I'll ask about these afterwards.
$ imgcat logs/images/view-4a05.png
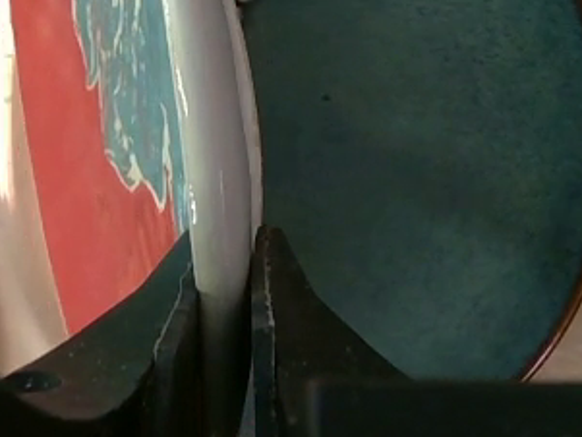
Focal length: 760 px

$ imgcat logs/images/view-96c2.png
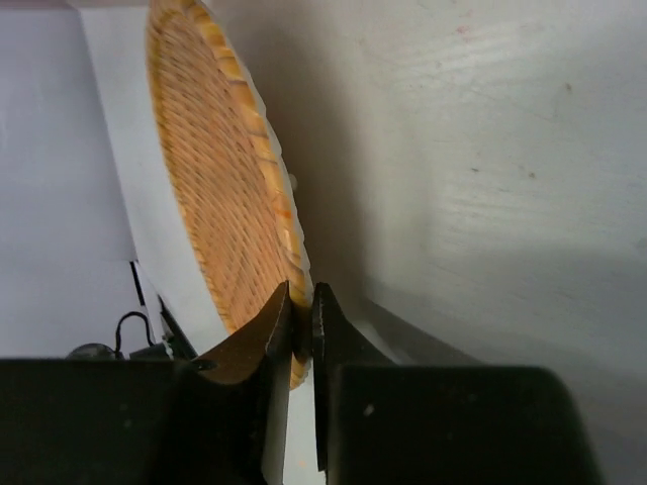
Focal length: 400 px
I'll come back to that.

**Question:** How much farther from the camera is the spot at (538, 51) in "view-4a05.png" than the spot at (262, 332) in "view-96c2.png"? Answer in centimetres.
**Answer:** 11.0

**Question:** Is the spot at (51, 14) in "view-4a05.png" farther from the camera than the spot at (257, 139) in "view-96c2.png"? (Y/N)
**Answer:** Y.

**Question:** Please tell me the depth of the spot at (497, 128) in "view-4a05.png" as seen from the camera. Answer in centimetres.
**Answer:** 21.7

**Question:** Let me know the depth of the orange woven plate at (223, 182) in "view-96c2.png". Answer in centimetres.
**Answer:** 20.4

